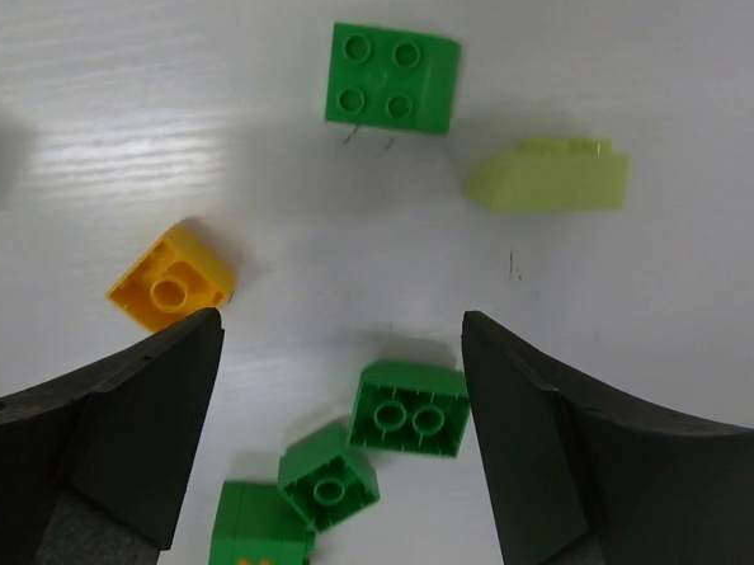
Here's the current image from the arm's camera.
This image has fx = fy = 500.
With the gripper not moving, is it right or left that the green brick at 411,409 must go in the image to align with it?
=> Left
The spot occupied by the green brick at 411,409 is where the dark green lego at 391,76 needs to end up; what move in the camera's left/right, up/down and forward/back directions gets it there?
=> Right: 0.011 metres; down: 0.121 metres; forward: 0.039 metres
